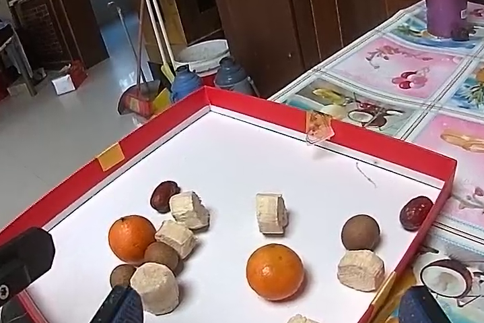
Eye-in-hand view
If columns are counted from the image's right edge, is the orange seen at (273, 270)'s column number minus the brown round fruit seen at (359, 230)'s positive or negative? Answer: positive
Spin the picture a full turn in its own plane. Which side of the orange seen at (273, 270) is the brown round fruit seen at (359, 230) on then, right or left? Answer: right
